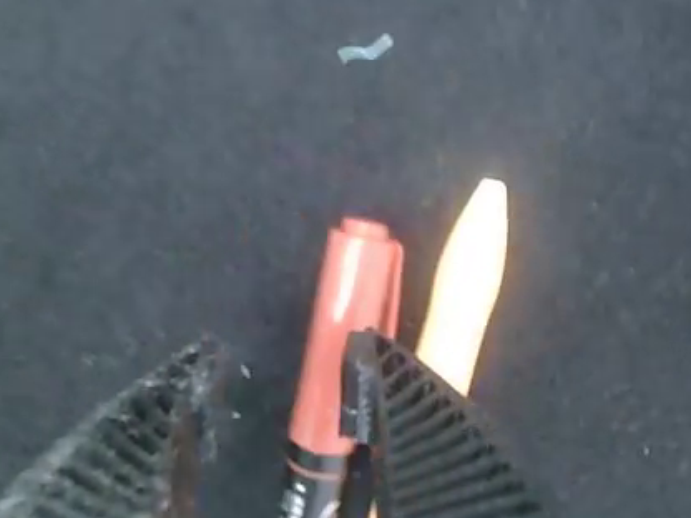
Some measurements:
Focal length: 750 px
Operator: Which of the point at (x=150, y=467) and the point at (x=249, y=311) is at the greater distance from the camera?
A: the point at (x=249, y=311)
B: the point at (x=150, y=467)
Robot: A
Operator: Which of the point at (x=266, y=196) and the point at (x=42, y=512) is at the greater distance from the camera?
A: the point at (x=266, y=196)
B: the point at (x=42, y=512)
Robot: A
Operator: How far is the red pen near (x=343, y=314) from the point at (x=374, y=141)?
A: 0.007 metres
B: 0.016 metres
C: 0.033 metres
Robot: C
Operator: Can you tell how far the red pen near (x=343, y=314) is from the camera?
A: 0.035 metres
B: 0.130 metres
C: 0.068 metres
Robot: B
